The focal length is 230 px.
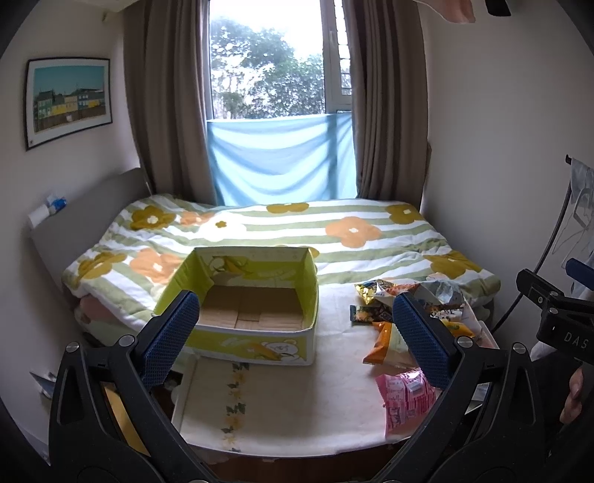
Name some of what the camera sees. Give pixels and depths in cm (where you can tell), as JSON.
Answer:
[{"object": "pink-and-white striped plastic packet", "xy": [405, 402]}, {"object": "white cloth-covered desk", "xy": [282, 402], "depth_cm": 33.5}, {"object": "bed", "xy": [334, 238], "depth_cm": 121.5}]

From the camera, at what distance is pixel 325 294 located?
0.605m

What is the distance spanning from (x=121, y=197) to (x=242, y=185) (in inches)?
36.93

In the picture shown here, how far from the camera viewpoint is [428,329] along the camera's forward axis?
8.1cm

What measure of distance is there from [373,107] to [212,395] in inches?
65.44

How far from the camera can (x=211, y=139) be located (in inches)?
61.29

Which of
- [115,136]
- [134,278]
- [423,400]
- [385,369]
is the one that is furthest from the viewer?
[115,136]

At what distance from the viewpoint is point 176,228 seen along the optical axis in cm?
128.8

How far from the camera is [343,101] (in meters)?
1.488

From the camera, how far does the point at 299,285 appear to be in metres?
0.589

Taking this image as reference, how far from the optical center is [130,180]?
4.397 feet

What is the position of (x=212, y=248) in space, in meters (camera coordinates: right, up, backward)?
(-0.228, -0.055, -0.588)

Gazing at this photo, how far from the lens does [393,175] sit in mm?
1621

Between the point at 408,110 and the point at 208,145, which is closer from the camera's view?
the point at 408,110

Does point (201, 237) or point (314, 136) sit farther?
point (314, 136)

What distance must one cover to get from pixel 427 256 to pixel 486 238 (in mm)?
364

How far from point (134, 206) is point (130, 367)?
5.453ft

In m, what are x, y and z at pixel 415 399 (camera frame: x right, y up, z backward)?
(0.180, -0.261, -0.238)
